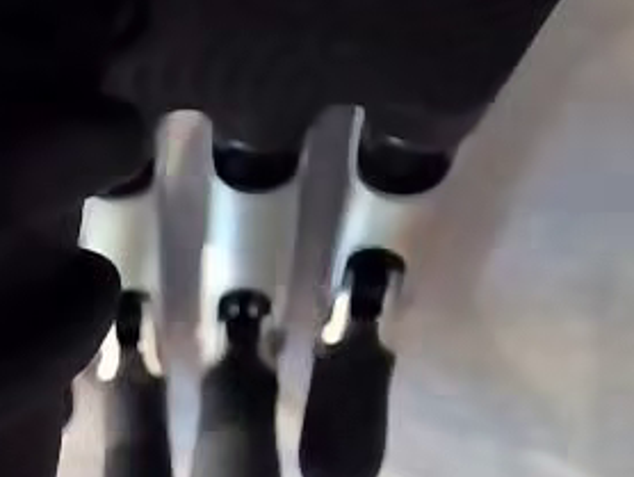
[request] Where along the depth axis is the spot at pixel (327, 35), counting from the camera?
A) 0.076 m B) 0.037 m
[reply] A) 0.076 m
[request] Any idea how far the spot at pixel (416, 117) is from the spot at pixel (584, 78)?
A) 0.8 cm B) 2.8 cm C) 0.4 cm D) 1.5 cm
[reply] B) 2.8 cm
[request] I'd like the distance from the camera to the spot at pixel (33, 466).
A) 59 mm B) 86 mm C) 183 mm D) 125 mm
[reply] A) 59 mm
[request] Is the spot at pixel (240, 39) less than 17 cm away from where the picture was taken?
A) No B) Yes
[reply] B) Yes
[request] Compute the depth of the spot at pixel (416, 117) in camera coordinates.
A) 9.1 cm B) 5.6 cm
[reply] A) 9.1 cm
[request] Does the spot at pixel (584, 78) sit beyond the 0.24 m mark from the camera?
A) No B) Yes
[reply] A) No
